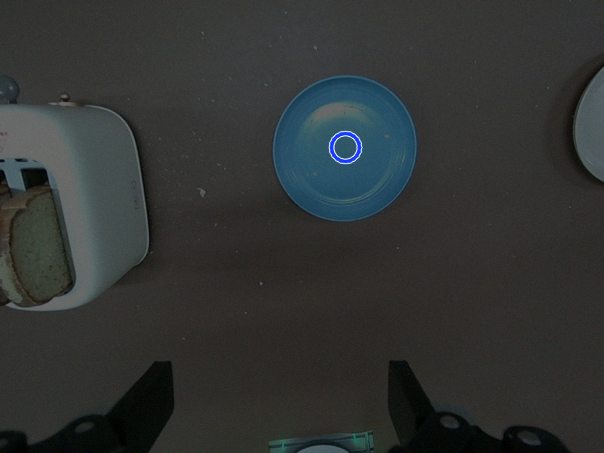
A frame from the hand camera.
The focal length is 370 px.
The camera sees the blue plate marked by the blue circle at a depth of 20 inches.
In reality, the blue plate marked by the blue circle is 8 inches wide.
